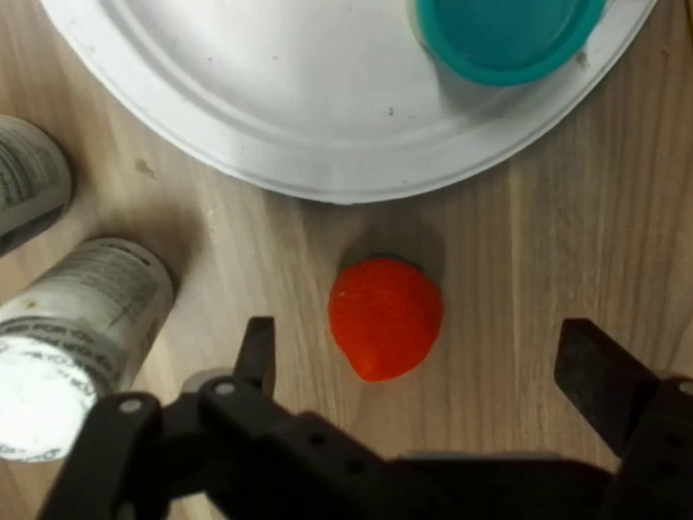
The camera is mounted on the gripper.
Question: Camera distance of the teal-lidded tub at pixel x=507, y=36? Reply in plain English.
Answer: 15.1 cm or so.

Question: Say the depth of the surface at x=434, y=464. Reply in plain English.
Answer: 9.6 cm or so.

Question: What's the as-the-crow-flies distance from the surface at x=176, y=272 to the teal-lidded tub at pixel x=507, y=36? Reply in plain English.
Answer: roughly 14.9 cm

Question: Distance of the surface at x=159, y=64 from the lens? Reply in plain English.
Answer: 17.3 cm.

